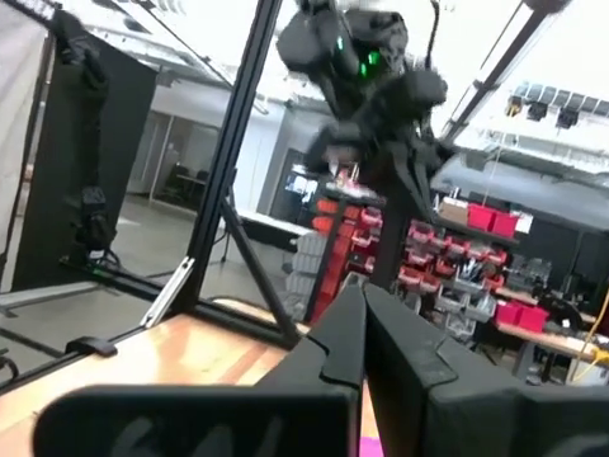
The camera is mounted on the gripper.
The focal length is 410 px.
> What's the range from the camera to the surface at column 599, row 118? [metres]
Somewhere near 3.697 m.
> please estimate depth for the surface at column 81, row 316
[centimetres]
Roughly 265.4 cm from the viewpoint.
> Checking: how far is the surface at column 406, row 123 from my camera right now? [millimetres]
That's 403 mm.
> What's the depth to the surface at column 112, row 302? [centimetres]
303.0 cm.
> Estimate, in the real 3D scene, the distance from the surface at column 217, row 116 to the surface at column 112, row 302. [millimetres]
approx 2480 mm
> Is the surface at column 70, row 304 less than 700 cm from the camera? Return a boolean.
True
